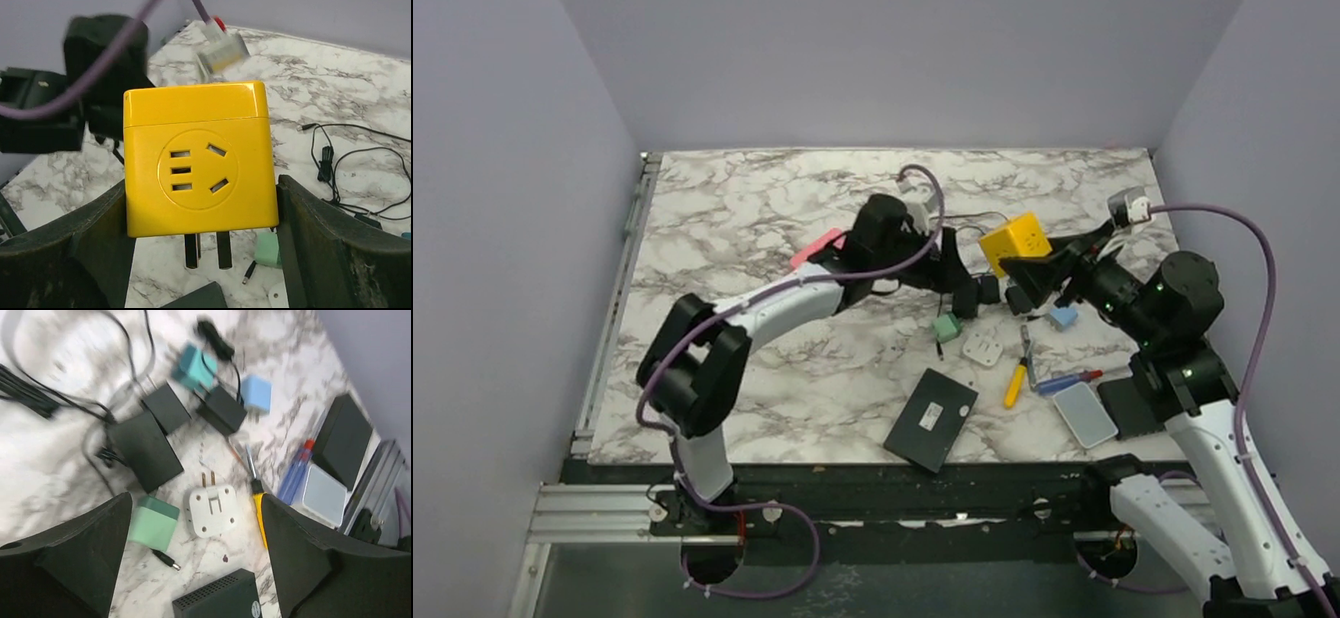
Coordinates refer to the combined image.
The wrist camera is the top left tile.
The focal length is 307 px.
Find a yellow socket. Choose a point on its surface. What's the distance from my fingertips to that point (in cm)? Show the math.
Where the fingertips would meet: pixel (212, 182), depth ≈ 14.9 cm
Yellow socket: pixel (198, 159), depth ≈ 11.5 cm
Ahead = object depth − fingertip depth = 11.5 − 14.9 = -3.4 cm
Right of the fingertips ≈ -0.4 cm
Down from the fingertips ≈ -1.3 cm
Straight-line distance = √(ahead² + right² + down²) = √((-3.4)² + (-0.4)² + (-1.3)²) = 3.7 cm
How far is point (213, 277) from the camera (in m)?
0.447
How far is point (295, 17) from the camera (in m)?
0.725
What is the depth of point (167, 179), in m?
0.114
